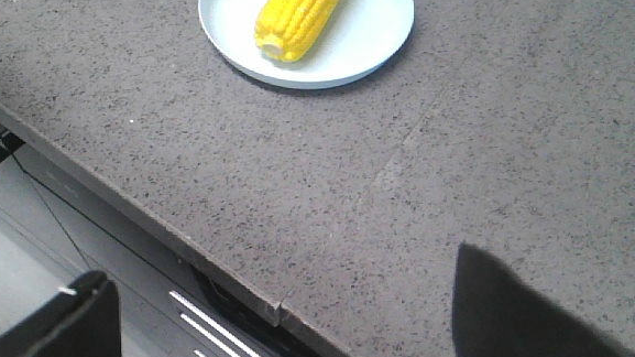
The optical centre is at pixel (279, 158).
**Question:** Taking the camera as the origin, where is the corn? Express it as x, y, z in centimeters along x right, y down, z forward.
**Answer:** (1.2, -10.8, 41.8)

